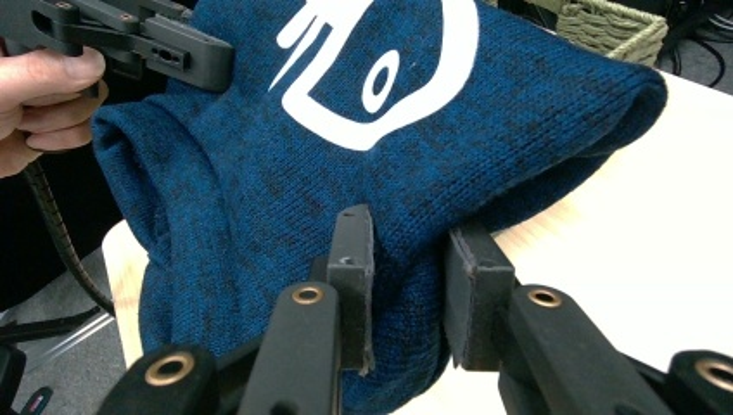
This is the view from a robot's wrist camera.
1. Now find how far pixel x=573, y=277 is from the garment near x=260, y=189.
26.0 cm
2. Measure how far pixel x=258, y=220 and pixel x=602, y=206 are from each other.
30.3 cm
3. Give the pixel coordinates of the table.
x=649, y=241
